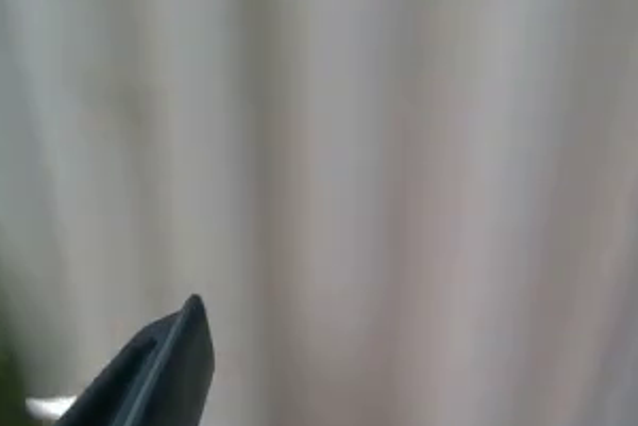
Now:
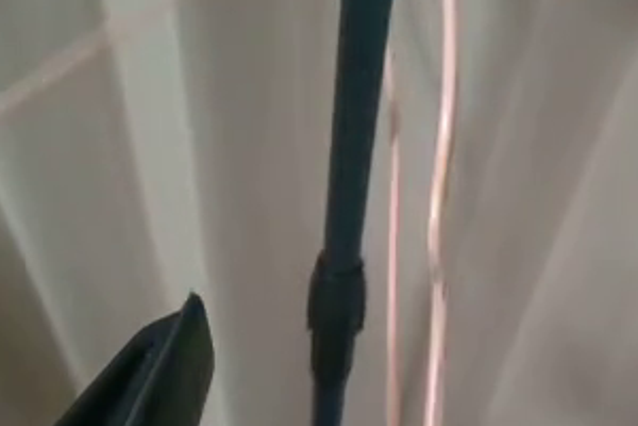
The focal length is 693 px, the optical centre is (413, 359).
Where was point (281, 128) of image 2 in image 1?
[578, 97]
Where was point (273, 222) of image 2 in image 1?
[548, 200]
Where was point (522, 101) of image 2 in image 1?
out of view
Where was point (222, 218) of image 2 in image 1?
[501, 199]
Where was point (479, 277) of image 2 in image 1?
out of view
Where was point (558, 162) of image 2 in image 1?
out of view
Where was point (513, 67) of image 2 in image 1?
out of view
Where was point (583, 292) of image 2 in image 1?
out of view
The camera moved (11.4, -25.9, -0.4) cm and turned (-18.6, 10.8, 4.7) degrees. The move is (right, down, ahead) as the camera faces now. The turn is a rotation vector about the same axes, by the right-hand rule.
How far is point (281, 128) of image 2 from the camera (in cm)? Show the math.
In image 1: (578, 97)
Lens distortion: small
Corrected for the turn = (578, 97) rotated by (18.6, -10.8, -4.7) degrees = (427, -207)
Disparity in y = -207 - 128 = -335 px
Pixels from centre = -207 - 359 = -566 px
Depth = (focal length · move down - pixels from centre · move ahead) / disparity = (693 · (-25.9) - (-566) · (-0.4)) / (-335) = (-17948.7 - 226.4) / (-335) = -18175.1 / (-335) = 54.3 cm
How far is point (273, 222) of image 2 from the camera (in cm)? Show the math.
In image 1: (548, 200)
Lens distortion: small
Corrected for the turn = (548, 200) rotated by (18.6, -10.8, -4.7) degrees = (399, -67)
Disparity in y = -67 - 222 = -289 px
Pixels from centre = -67 - 359 = -426 px
Depth = (focal length · move down - pixels from centre · move ahead) / disparity = (693 · (-25.9) - (-426) · (-0.4)) / (-289) = (-17948.7 - 170.4) / (-289) = -18119.1 / (-289) = 62.7 cm
